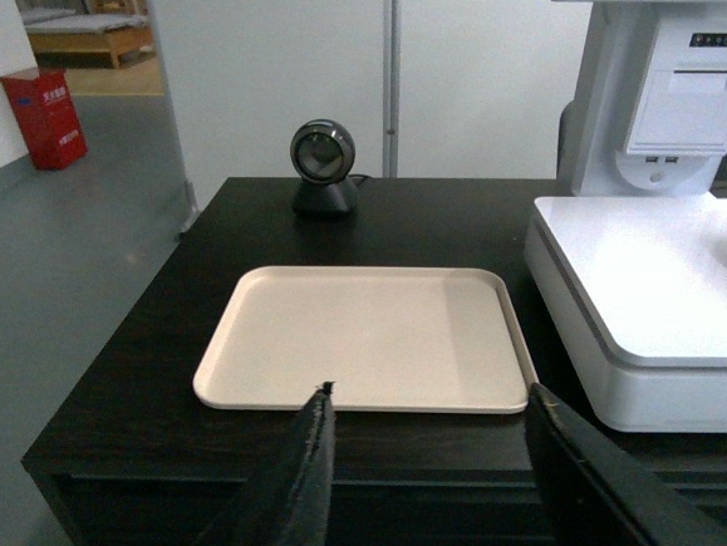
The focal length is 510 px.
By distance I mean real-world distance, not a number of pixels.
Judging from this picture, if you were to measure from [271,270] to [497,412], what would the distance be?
315mm

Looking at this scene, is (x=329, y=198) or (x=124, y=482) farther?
(x=329, y=198)

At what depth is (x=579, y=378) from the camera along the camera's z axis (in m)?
0.418

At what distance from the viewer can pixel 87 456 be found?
39.2 centimetres

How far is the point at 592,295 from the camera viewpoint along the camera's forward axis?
1.333 feet

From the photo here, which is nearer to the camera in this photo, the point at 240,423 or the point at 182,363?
the point at 240,423

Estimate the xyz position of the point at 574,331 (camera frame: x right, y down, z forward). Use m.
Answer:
(0.184, 0.052, 0.433)

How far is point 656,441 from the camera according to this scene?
1.259ft

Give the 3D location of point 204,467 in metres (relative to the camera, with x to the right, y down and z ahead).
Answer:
(-0.121, 0.149, 0.385)

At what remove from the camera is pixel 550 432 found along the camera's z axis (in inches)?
3.29

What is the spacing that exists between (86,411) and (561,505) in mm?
445

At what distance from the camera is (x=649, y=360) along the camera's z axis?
0.346 m

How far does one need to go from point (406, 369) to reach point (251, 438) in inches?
5.83

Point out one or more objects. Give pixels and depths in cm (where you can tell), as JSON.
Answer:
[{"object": "scale", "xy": [647, 273]}, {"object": "beige tray", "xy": [371, 337], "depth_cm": 50.6}, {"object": "round black scanner", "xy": [324, 167], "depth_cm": 72.2}]

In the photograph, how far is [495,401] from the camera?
0.424 m

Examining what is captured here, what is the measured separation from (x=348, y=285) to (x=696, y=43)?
17.97 inches

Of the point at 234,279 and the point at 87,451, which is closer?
the point at 87,451

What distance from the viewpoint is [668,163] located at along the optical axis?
61.6 centimetres
